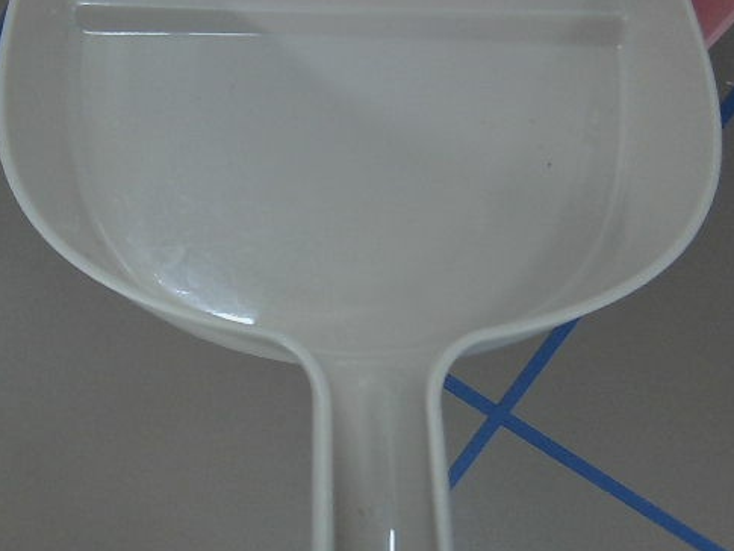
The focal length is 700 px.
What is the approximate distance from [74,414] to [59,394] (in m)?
0.017

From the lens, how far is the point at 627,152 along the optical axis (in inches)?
9.55

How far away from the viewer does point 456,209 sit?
236mm

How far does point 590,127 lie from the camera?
248 millimetres

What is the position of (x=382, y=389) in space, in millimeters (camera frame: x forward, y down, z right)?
(164, 27, 4)

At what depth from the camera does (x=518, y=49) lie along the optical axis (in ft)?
0.827

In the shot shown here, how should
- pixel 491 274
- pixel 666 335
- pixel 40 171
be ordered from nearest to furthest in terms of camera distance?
pixel 40 171 < pixel 491 274 < pixel 666 335

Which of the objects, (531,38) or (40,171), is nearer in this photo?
(40,171)

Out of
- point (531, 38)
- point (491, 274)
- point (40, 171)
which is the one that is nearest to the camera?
point (40, 171)

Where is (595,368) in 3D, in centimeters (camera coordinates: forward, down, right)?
(45.7, 6.0, 14.7)

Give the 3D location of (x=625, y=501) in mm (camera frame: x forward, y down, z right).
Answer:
(470, 151, 173)

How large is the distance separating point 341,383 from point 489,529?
0.356m

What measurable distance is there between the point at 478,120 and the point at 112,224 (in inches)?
4.97

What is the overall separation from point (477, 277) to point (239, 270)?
77 millimetres

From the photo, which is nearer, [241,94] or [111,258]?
[111,258]

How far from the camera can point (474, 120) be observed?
0.802ft

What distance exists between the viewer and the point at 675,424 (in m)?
0.462

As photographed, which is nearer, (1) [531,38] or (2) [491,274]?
(2) [491,274]

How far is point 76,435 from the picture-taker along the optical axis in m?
0.473

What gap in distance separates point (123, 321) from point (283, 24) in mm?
276

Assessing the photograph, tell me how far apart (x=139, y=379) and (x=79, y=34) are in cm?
27.6

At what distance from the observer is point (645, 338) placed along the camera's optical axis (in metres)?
0.453

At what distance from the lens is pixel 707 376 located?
0.457m
